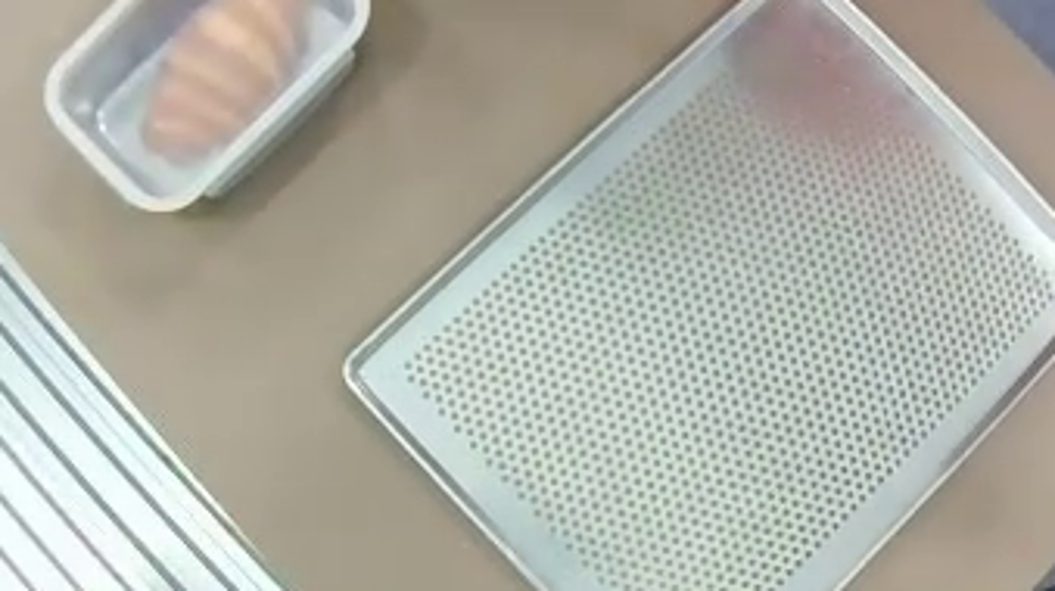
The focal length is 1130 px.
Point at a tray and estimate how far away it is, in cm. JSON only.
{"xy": [726, 343], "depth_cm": 68.3}
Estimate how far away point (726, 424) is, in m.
0.677
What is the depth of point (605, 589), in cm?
66.6
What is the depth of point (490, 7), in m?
0.708
